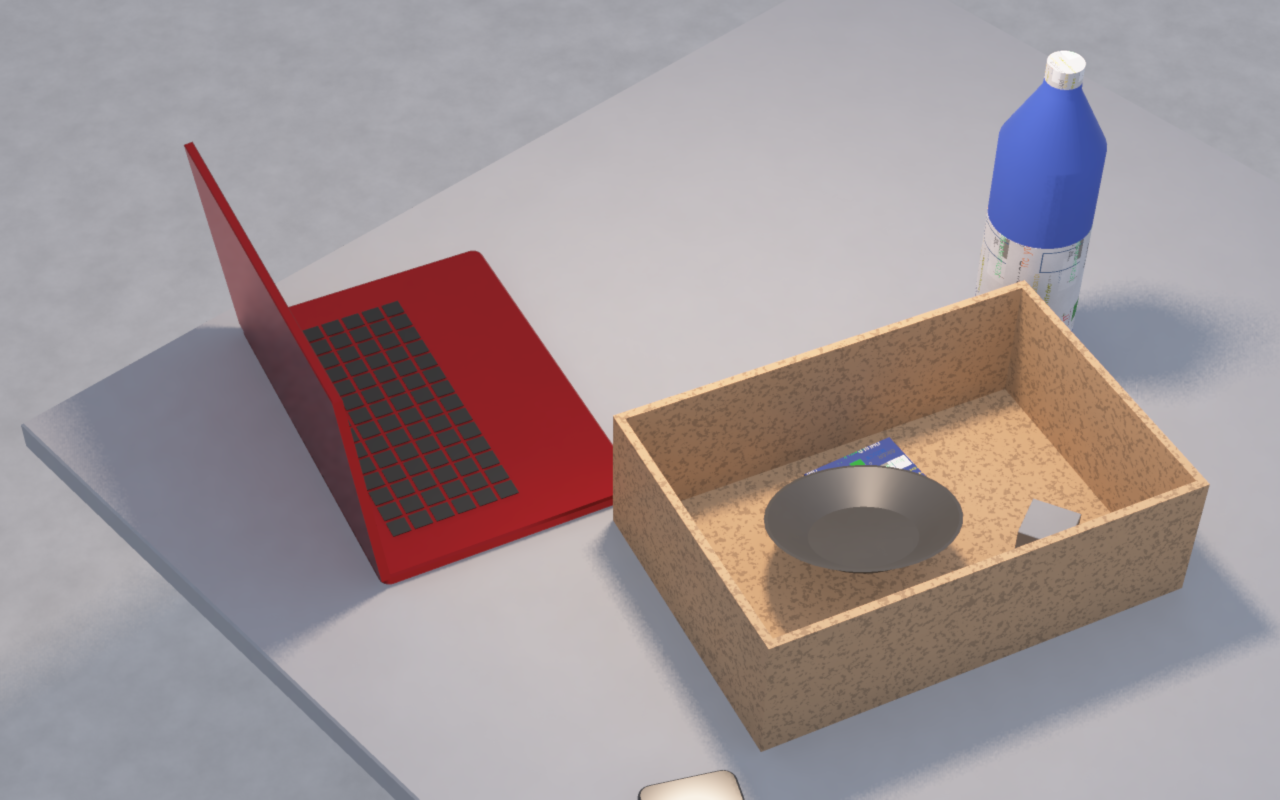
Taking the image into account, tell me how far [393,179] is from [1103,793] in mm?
1829

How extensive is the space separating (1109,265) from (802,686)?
63.2cm

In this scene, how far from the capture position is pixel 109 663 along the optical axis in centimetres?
259.2

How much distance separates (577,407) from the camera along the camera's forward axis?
192.1 centimetres

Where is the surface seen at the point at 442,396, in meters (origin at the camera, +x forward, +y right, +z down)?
(1.930, -0.169, -0.003)

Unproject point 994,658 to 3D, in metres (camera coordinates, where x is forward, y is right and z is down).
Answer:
(1.739, 0.274, 0.200)

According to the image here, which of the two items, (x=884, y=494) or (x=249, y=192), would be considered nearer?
(x=884, y=494)

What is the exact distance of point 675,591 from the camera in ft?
5.739

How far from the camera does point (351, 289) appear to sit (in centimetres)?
202.8

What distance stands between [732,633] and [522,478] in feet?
0.933

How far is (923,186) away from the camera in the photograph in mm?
2160

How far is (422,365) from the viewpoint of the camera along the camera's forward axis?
6.416 feet

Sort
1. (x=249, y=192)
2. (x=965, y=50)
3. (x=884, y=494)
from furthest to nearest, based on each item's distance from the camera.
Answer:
1. (x=249, y=192)
2. (x=965, y=50)
3. (x=884, y=494)

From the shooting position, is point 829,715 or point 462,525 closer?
point 829,715

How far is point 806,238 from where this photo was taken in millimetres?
2103

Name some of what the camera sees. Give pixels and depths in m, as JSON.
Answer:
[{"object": "plate", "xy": [863, 518], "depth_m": 1.793}, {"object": "bottle", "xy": [1045, 191], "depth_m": 1.815}]

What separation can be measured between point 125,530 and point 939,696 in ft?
2.211

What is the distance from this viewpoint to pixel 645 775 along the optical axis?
1.661 meters
